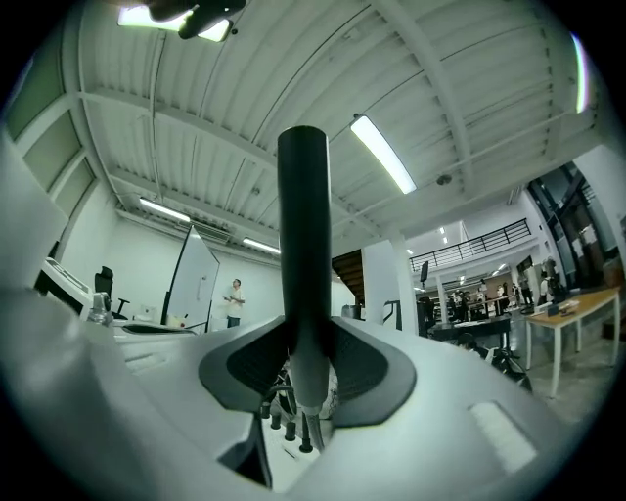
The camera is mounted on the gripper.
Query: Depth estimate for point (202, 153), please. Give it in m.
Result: Point (202, 153) sits about 1.6 m away.
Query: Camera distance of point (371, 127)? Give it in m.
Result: The depth is 1.0 m.
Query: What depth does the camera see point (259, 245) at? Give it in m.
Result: 3.3 m, roughly.
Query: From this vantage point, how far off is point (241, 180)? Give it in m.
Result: Somewhere near 2.1 m.
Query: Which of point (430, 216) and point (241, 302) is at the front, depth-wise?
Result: Point (430, 216) is nearer the lens.
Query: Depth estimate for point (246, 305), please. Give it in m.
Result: Depth: 3.8 m.
